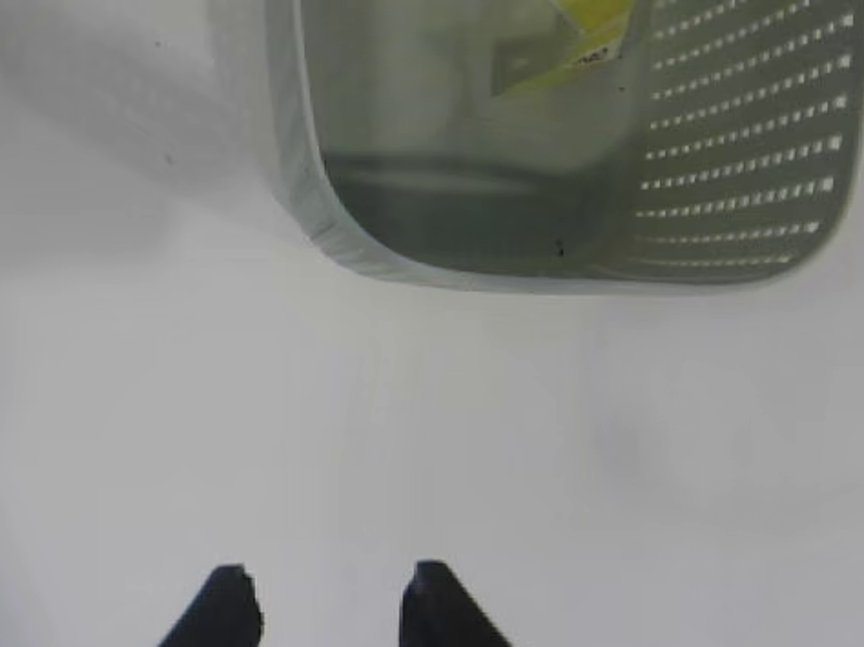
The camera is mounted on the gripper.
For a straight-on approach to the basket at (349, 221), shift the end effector 0.8 cm right and 2.5 cm up.
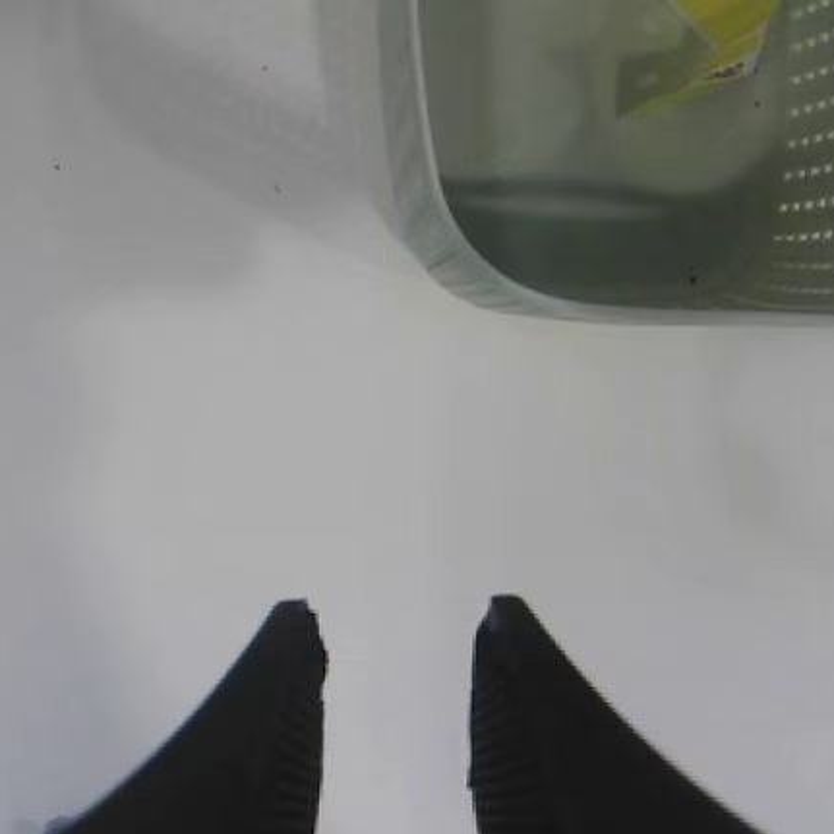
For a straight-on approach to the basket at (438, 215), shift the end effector 1.2 cm right and 2.9 cm up.
